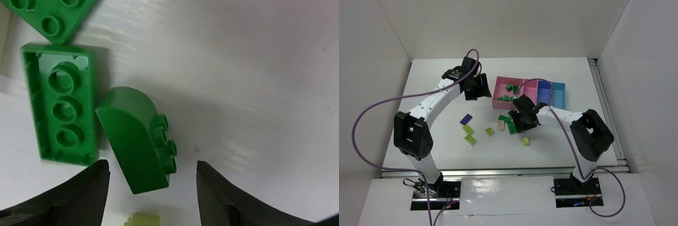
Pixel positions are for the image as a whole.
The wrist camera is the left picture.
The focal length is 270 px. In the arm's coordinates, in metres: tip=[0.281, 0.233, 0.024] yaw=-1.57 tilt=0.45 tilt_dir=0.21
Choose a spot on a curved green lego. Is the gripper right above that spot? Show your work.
Curved green lego: pixel (135, 149)
Going straight down, the gripper lands at: (151, 166)
Error right in the image ≈ -0.004 m
Error up in the image ≈ 0.020 m
Image right, in the arm's axes = (cos(yaw), sin(yaw)) = (cos(-1.57), sin(-1.57)) = (0.001, -1.000)
Image up, in the arm's axes = (-sin(yaw), cos(yaw)) = (1.000, 0.001)
Move = error right * image right + error up * image up = -0.004 * (0.001, -1.000) + 0.020 * (1.000, 0.001) = (0.020, 0.004) m
Goal = tip + move = (0.281, 0.233) + (0.020, 0.004) = (0.301, 0.237) m
Length of the move = sqrt(0.020^2 + 0.004^2) = 0.02040 m
Lined up (within 0.02 m)? 0.02040 >= 0.02, so no
